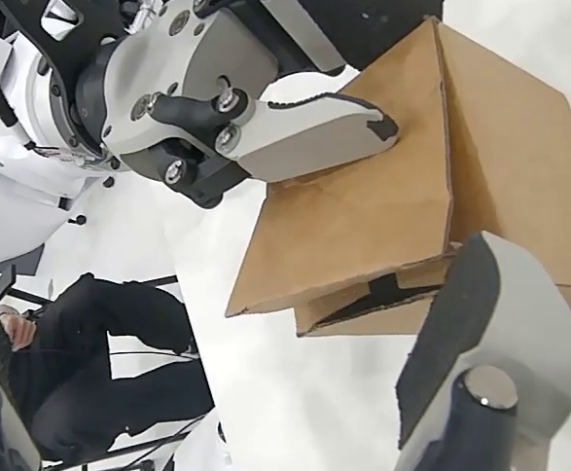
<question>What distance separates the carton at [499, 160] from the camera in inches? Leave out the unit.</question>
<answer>5.5</answer>
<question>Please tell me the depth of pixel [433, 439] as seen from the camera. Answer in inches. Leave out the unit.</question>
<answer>3.0</answer>
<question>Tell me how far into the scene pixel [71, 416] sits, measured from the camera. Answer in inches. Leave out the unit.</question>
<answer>35.4</answer>
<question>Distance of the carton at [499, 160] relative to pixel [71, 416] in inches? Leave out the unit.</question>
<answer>38.6</answer>
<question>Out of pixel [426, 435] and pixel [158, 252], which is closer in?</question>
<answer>pixel [426, 435]</answer>
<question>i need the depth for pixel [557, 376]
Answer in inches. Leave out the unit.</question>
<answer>3.2</answer>
